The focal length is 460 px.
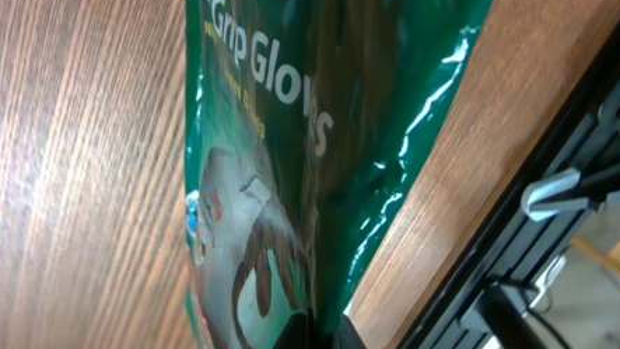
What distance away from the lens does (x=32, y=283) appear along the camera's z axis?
27.5cm

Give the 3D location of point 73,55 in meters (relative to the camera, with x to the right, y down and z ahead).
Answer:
(-0.110, -0.056, 0.212)

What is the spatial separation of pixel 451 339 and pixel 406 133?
0.33m

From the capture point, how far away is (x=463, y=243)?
32.3cm

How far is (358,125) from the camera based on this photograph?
0.07 meters

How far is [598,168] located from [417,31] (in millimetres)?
275

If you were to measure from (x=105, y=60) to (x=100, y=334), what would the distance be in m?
0.19

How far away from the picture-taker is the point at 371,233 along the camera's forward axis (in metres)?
0.07

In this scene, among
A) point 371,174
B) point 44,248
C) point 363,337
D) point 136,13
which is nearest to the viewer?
point 371,174

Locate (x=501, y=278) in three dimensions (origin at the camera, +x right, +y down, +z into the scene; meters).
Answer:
(0.137, 0.074, 0.321)

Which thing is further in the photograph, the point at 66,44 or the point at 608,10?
the point at 608,10

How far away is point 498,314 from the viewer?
12.19 inches

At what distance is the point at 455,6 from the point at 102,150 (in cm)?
22.0

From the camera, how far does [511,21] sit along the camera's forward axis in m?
0.24

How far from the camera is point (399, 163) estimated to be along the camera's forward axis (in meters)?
0.07

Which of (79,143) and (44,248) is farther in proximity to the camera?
(44,248)

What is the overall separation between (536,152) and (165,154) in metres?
0.23

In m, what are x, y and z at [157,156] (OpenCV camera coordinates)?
(-0.082, -0.010, 0.246)

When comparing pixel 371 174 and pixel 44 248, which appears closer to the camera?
pixel 371 174

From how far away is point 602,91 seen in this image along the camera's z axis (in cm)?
25.1

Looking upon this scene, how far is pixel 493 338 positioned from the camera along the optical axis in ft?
1.18

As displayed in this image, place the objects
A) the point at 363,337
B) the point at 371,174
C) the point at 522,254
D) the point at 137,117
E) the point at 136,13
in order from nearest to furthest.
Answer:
the point at 371,174 → the point at 136,13 → the point at 137,117 → the point at 522,254 → the point at 363,337

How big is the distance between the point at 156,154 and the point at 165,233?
0.175 ft
